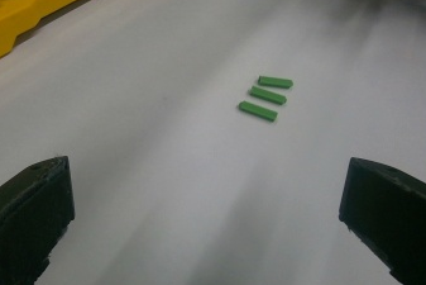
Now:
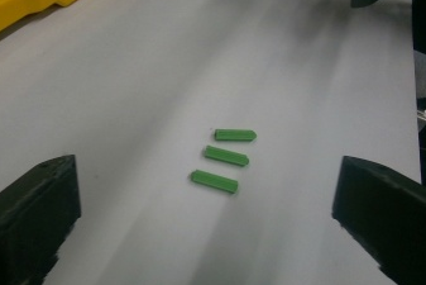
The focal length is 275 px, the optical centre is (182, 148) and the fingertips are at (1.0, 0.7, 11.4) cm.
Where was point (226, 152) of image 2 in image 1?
[268, 92]
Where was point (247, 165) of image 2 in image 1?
[284, 103]
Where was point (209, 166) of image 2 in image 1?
[254, 100]
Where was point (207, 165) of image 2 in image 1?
[252, 100]
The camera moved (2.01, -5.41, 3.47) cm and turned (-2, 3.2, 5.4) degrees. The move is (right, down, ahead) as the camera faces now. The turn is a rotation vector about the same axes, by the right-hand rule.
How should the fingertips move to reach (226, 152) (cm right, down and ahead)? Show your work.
In image 1: (268, 92)
Lens distortion: small
With the camera's turn undone = (268, 92) rotated by (2, -3.2, -5.4) degrees = (246, 76)
Parallax in y = 76 - 152 = -76 px
Pixels from centre = 76 - 148 = -72 px
Depth = (focal length * move down - pixels from centre * move ahead) / parallax = (275 * (-5.41) - (-72) * 3.47) / (-76) = (-1487.75 - (-249.84)) / (-76) = -1237.91 / (-76) = 16.3 cm
Right of the camera = (x - centre x) * depth / focal length = (226 - 182) * 16.3 / 275 = 2.6 cm
Down from the camera = (y - centre y) * depth / focal length = (152 - 148) * 16.3 / 275 = 0.2 cm
Offset = (right, down, depth) - fingertips = (2.6, 0.2, 16.3) - (1.0, 0.7, 11.4) = (1.6, -0.5, 4.9) cm
Between the fingers? no
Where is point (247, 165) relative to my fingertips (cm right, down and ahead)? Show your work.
In image 1: (284, 103)
Lens distortion: small
With the camera's turn undone = (284, 103) rotated by (2, -3.2, -5.4) degrees = (262, 85)
Parallax in y = 85 - 165 = -80 px
Pixels from centre = 85 - 148 = -63 px
Depth = (focal length * move down - pixels from centre * move ahead) / parallax = (275 * (-5.41) - (-63) * 3.47) / (-80) = (-1487.75 - (-218.61)) / (-80) = -1269.14 / (-80) = 15.9 cm
Right of the camera = (x - centre x) * depth / focal length = (247 - 182) * 15.9 / 275 = 3.8 cm
Down from the camera = (y - centre y) * depth / focal length = (165 - 148) * 15.9 / 275 = 1.0 cm
Offset = (right, down, depth) - fingertips = (3.8, 1.0, 15.9) - (1.0, 0.7, 11.4) = (2.8, 0.3, 4.5) cm
Between the fingers? no
